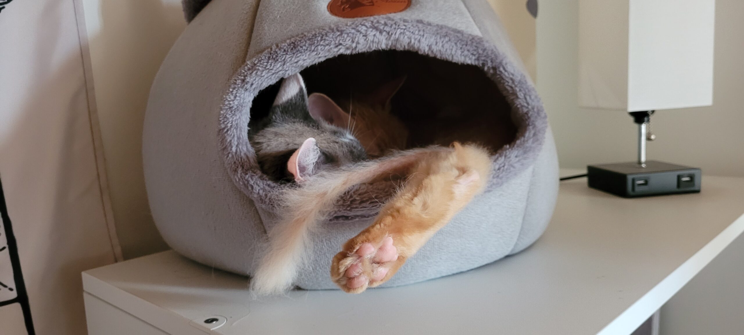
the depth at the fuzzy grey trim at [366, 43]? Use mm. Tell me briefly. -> The fuzzy grey trim at [366, 43] appears at a camera distance of 560 mm.
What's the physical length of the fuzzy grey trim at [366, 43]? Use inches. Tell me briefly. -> End to end, the fuzzy grey trim at [366, 43] spans about 9.8 in.
